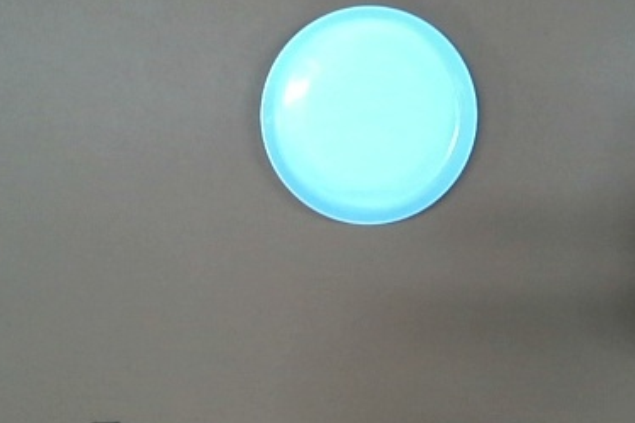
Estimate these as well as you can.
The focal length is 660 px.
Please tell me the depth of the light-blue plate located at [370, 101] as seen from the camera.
roughly 22.7 inches

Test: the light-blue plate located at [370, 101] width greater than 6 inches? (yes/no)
yes

